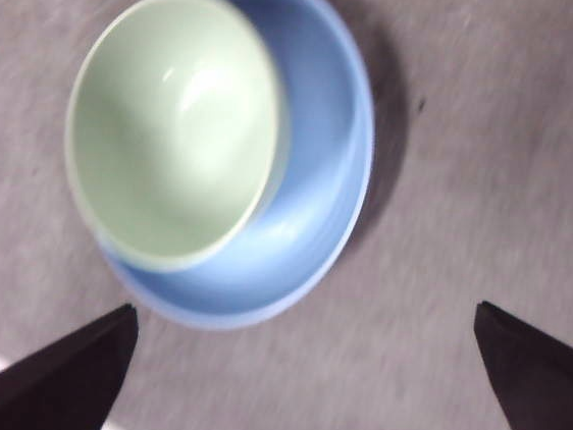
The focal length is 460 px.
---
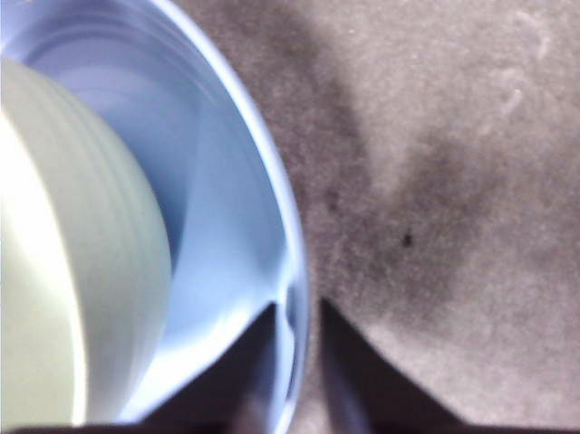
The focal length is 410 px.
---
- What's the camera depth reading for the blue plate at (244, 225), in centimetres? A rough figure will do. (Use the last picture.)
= 13
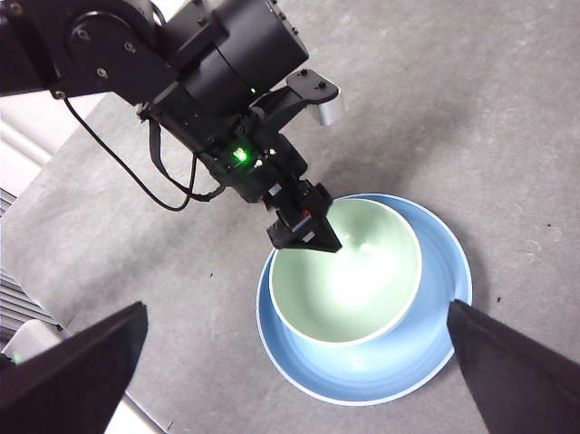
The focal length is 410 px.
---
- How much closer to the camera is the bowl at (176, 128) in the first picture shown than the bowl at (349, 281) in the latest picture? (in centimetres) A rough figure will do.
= 9
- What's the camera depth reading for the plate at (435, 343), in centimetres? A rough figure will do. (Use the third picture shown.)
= 34
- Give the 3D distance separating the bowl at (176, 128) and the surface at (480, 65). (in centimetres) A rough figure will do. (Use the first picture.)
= 18
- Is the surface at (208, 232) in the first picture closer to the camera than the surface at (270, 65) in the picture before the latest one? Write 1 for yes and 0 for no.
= 0
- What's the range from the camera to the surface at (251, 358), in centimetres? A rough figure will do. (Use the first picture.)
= 29
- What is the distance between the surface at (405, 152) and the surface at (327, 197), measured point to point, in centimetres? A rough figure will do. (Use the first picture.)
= 5
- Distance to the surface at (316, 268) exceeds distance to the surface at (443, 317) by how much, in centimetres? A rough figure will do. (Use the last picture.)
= 6
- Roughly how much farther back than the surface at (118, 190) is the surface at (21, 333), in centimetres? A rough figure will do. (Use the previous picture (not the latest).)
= 3
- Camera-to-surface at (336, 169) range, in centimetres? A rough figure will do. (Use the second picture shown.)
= 12
